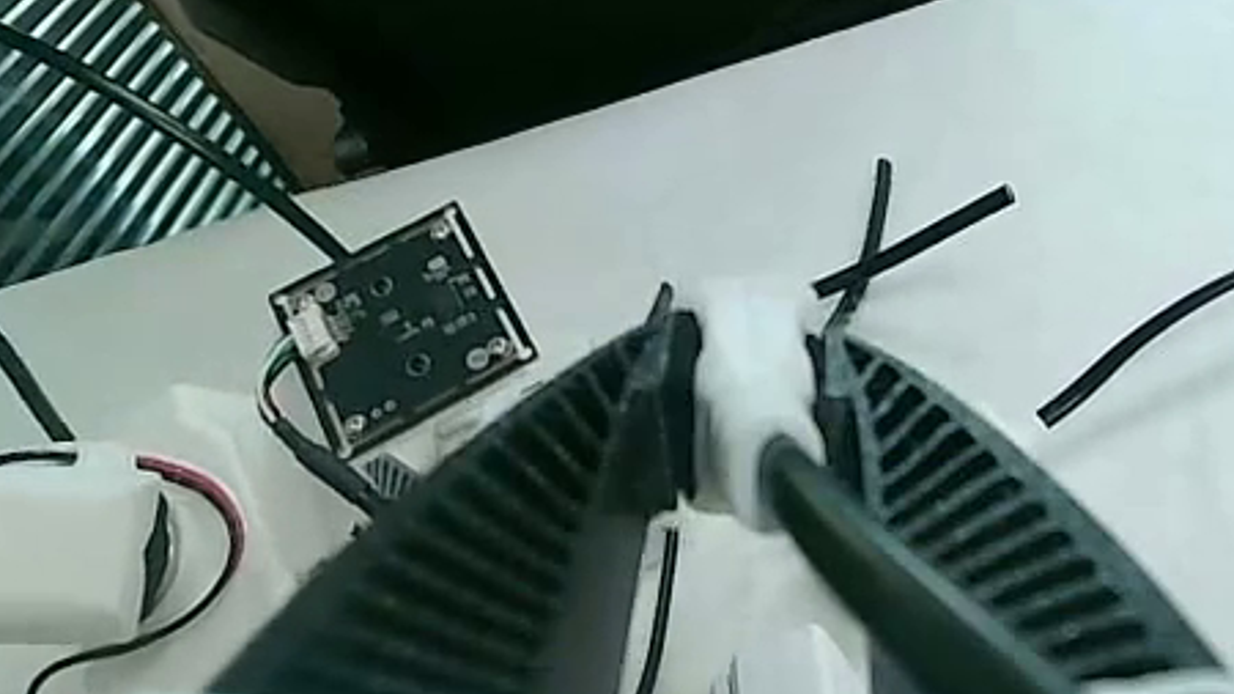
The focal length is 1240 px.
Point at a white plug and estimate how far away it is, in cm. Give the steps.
Position in the image: (15, 552)
Opposite edges: (28, 464), (28, 643)
Apparent size = 643 − 464 = 179 px
Real size ≈ 3.2 cm
Depth = focal length × real size ÷ apparent size = 1240 × 3.2 ÷ 179 = 22.2 cm
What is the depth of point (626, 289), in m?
0.412
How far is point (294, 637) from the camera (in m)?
0.085
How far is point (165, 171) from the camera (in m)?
0.929
